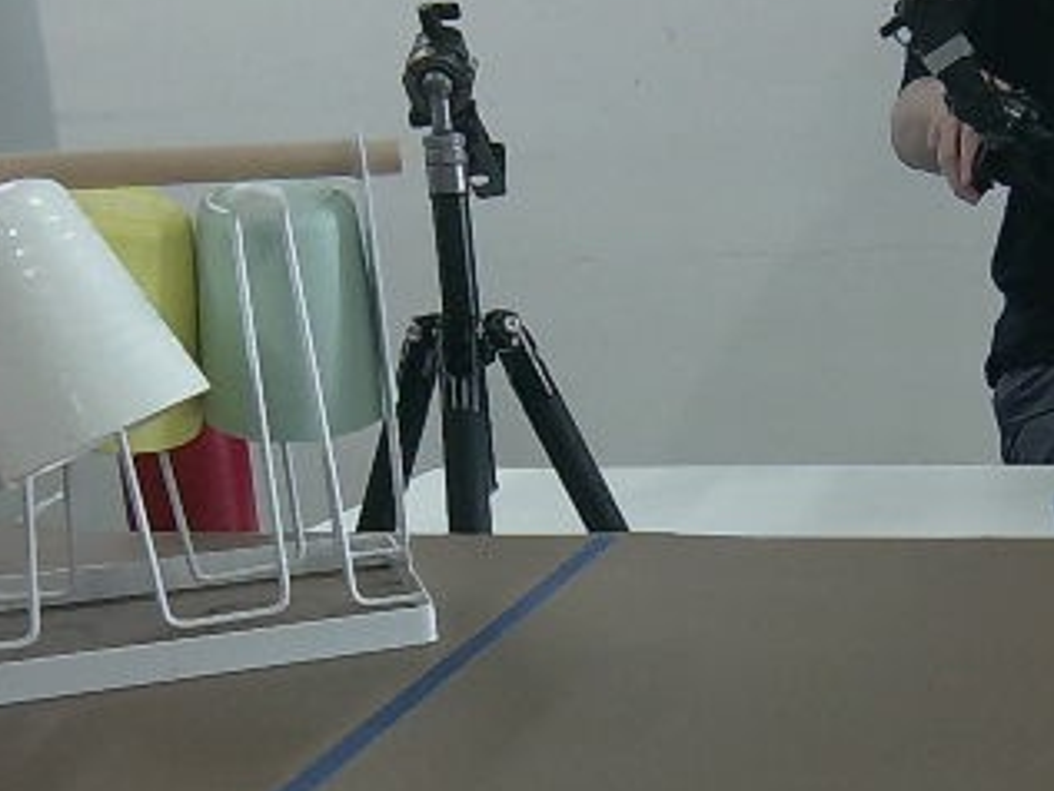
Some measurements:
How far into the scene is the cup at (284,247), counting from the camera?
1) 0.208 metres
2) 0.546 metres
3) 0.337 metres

2

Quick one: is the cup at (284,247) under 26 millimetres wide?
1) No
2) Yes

1

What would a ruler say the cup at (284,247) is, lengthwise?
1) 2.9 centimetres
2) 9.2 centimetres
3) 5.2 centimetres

2

